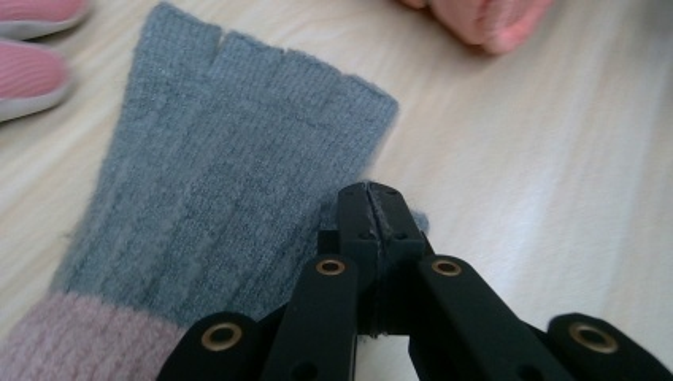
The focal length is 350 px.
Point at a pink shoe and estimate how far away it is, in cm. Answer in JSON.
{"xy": [34, 70], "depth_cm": 11.2}
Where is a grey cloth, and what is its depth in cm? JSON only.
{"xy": [251, 129], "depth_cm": 10.9}
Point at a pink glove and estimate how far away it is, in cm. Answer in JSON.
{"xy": [494, 24], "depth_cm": 12.5}
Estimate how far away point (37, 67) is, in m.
0.11
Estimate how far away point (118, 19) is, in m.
0.14
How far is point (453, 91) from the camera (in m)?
0.14
